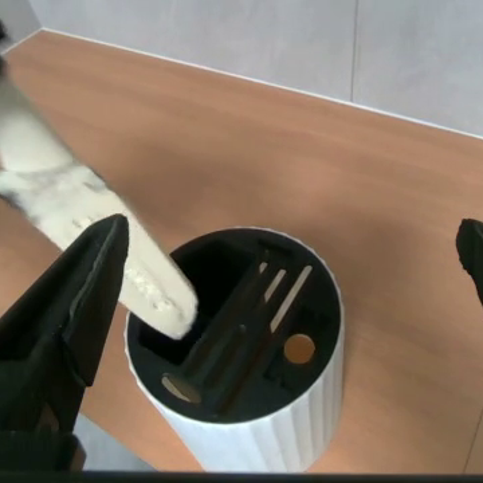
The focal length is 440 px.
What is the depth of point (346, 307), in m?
0.520
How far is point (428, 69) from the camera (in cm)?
63.0
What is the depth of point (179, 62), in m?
0.902
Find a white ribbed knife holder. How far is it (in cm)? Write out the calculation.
Location: (240, 383)
Edges: (126, 350), (342, 350)
Span in the image = 342 - 126 = 216 px
Real span ~ 13.7 cm
Depth = focal length * real span / span in the image = 440 * 13.7 / 216 = 27.9 cm
